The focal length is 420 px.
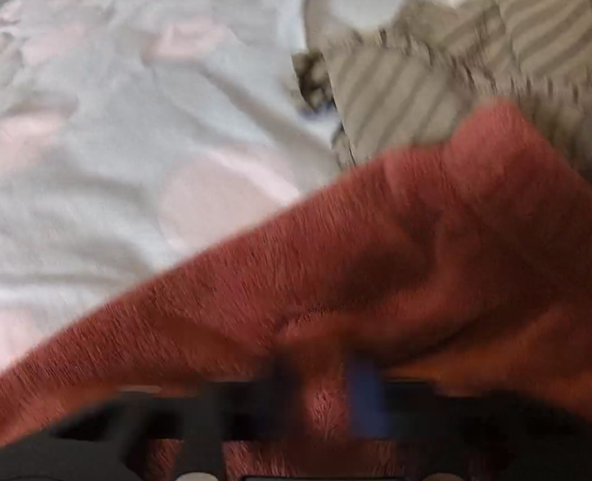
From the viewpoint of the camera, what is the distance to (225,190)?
0.213m

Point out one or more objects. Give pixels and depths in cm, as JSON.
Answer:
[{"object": "tan striped garment", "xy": [545, 54], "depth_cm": 13.8}, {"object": "rust-red fleece garment", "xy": [432, 268], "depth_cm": 12.9}]

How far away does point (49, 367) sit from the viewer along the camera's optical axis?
12.7 cm

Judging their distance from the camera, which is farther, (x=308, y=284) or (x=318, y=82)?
(x=318, y=82)

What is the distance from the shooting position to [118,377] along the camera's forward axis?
129mm

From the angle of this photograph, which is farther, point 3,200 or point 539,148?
point 3,200

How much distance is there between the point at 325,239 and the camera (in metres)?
0.136

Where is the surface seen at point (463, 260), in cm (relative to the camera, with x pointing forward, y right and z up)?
(12.3, 5.1, -0.6)

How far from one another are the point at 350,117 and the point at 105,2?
1.353 feet

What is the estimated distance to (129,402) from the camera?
8.4 centimetres

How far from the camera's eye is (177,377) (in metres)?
0.134

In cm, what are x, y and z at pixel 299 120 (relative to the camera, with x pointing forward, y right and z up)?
(23.6, 0.1, 6.9)

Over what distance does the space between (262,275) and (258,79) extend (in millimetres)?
172

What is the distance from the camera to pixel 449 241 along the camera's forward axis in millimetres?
125

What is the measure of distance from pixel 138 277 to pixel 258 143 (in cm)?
9.7

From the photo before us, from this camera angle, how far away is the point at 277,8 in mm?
329

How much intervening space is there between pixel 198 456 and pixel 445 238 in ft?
0.312
